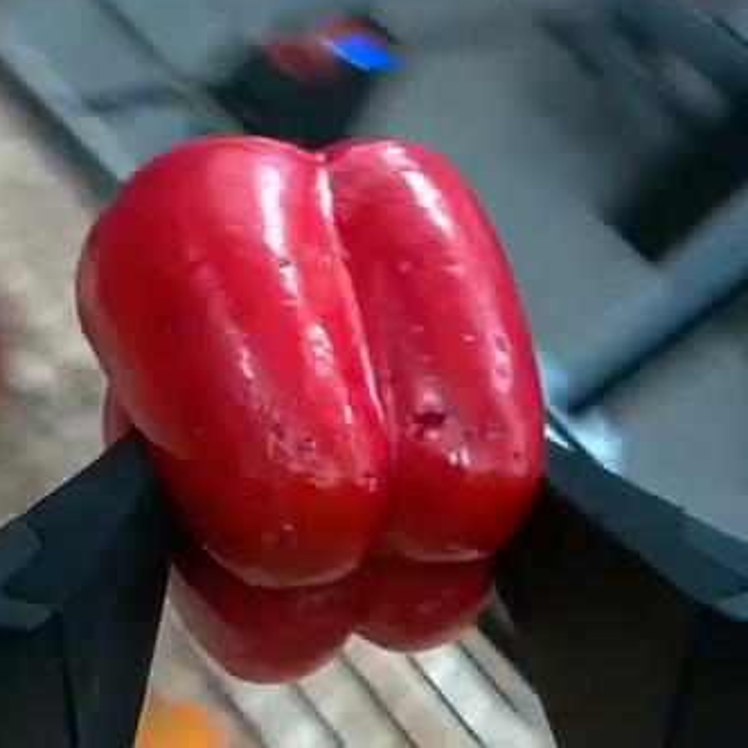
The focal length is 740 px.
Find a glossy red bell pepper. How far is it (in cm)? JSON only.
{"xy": [303, 318], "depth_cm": 8.9}
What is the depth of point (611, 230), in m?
2.43
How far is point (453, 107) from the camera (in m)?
2.56
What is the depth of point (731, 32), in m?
2.39
